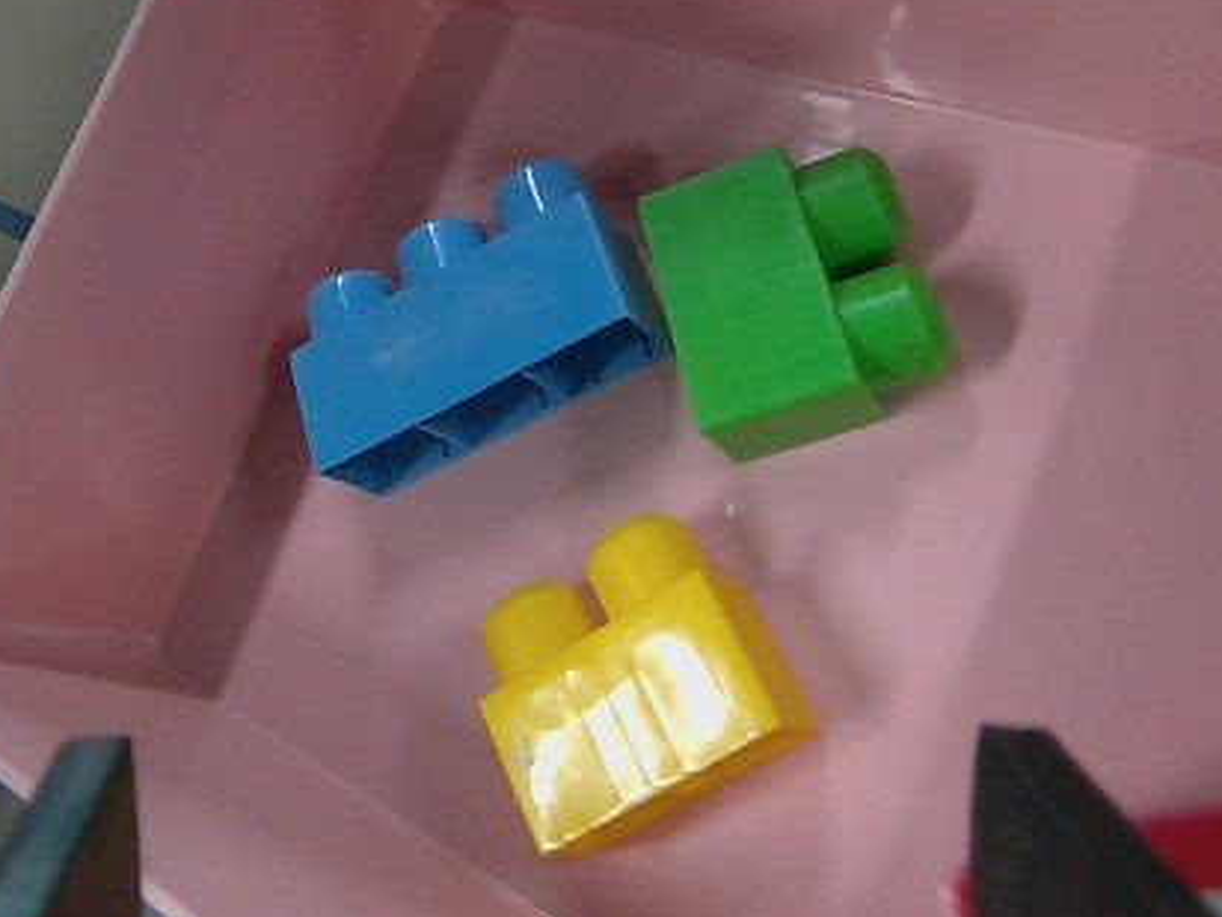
From the camera's view, which of the two is not the leftmost: the green block @ [799, 324] or the blue block @ [502, 327]?
=> the green block
To bring the green block @ [799, 324] into the middle of the view after focusing on the blue block @ [502, 327], should I tell the operator to pan right or left?
=> right
